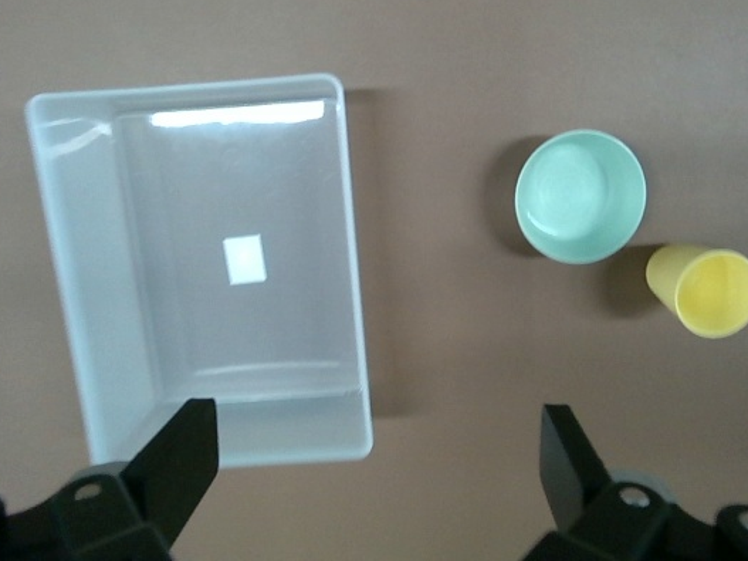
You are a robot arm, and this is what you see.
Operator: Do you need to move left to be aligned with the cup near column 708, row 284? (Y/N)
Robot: N
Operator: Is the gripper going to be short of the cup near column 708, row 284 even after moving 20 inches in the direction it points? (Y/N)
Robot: N
